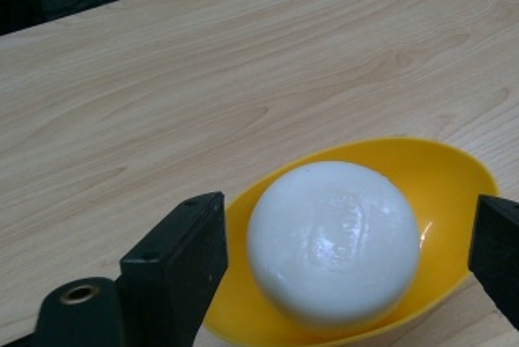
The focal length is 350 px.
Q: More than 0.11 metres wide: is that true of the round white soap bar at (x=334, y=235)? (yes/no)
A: no
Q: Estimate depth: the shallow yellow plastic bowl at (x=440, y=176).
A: In camera coordinates, the shallow yellow plastic bowl at (x=440, y=176) has a depth of 0.157 metres.
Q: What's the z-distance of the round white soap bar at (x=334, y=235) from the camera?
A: The round white soap bar at (x=334, y=235) is at a depth of 0.125 metres.
